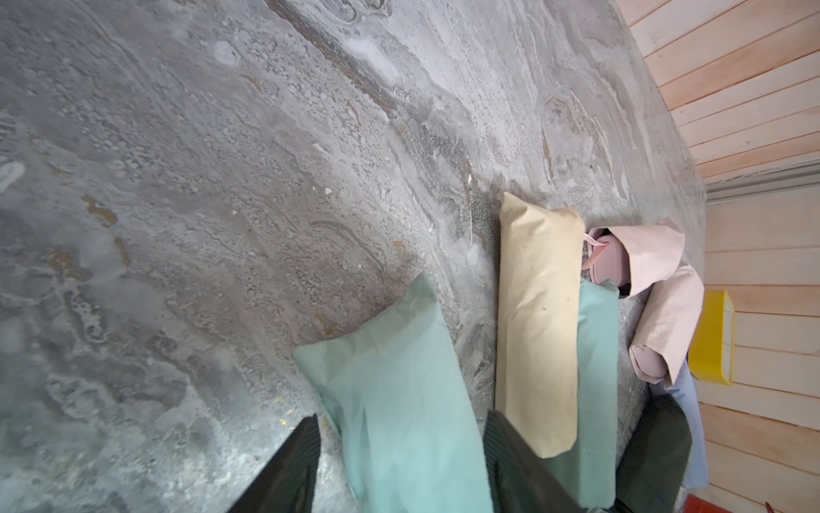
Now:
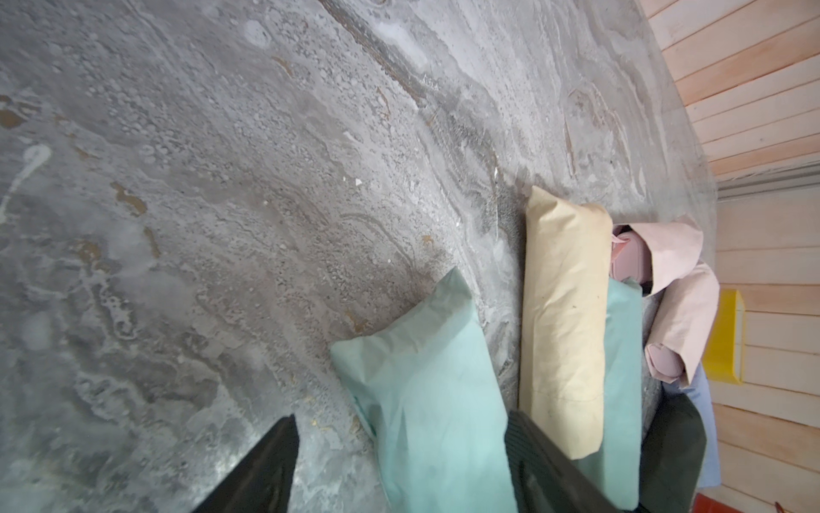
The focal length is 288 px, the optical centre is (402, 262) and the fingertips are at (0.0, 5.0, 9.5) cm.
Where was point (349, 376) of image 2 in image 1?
[312, 377]
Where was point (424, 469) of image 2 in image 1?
[387, 466]
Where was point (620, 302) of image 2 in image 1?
[595, 303]
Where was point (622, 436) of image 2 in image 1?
[599, 436]
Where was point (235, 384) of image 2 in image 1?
[204, 385]
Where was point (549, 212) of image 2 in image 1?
[520, 217]
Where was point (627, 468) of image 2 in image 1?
[603, 467]
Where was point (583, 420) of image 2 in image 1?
[553, 419]
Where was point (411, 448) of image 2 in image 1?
[373, 446]
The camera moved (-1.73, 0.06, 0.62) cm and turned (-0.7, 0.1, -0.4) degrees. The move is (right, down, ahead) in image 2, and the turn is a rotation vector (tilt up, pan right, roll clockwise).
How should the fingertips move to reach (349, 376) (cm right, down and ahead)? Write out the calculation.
Same point in image 1: (312, 377)
Lens distortion: small
Without the rotation = (312, 377) rotated by (0.7, -0.1, 0.4) degrees = (311, 372)
Shift in x = 311 - 349 = -38 px
Pixels from centre = 311 - 402 = -91 px
Depth = (focal length * move right - pixels from centre * move ahead) / shift = (288 * (-1.73) - (-91) * 0.62) / (-38) = (-498.24 - (-56.42)) / (-38) = -441.82 / (-38) = 11.6 cm
Right of the camera ~ -2.1 cm
Down from the camera ~ 4.3 cm
Offset = (right, down, depth) - fingertips = (-2.1, 4.3, 11.6) - (0.0, 5.0, 9.5) = (-2.1, -0.7, 2.1) cm
Between the fingers? no
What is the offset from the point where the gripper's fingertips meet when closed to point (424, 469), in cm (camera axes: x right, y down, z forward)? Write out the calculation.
Same point in image 1: (387, 466)
Lens distortion: small
Without the rotation = (387, 466) rotated by (0.7, -0.1, 0.4) degrees = (385, 461)
Shift in x = 385 - 424 = -39 px
Pixels from centre = 385 - 402 = -17 px
Depth = (focal length * move right - pixels from centre * move ahead) / shift = (288 * (-1.73) - (-17) * 0.62) / (-39) = (-498.24 - (-10.54)) / (-39) = -487.7 / (-39) = 12.5 cm
Right of the camera ~ 1.0 cm
Down from the camera ~ 8.4 cm
Offset = (right, down, depth) - fingertips = (1.0, 8.4, 12.5) - (0.0, 5.0, 9.5) = (1.0, 3.4, 3.0) cm
Between the fingers? no
